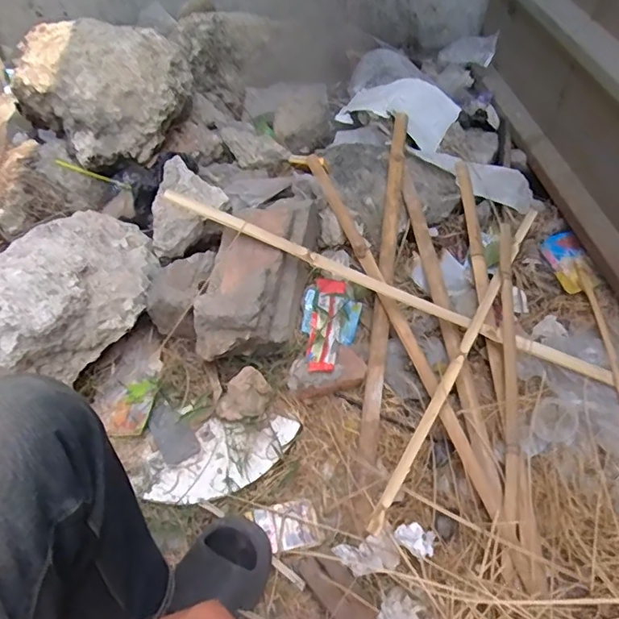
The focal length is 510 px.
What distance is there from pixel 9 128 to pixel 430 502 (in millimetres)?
1203

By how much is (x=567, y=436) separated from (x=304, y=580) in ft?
1.53

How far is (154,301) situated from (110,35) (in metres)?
0.60

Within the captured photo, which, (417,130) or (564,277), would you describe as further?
(417,130)

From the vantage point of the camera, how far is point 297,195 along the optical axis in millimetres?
1048

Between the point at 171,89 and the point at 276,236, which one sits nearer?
the point at 276,236

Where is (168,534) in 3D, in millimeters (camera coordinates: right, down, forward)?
(-212, 340, 775)

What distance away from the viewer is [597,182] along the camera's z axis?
1.05 meters

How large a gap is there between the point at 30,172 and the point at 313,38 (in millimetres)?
798

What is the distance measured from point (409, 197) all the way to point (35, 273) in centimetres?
71.2

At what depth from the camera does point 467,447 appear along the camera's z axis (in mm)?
800

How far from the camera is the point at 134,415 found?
88.5 centimetres

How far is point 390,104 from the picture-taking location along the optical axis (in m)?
1.23

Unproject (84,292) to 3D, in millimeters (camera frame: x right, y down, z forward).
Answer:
(-368, -28, 840)

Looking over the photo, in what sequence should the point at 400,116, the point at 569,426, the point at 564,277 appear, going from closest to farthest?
the point at 569,426
the point at 564,277
the point at 400,116

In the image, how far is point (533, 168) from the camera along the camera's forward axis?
1.17 metres

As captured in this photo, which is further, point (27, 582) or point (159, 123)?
point (159, 123)

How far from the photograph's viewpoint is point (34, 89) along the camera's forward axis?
42.86 inches

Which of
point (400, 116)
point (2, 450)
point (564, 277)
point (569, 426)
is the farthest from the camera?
point (400, 116)

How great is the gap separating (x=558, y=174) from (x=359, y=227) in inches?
17.92

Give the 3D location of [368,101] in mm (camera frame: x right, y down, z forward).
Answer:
(145, -509, 1256)

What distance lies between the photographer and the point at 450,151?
1.22 metres

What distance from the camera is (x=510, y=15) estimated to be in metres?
1.25
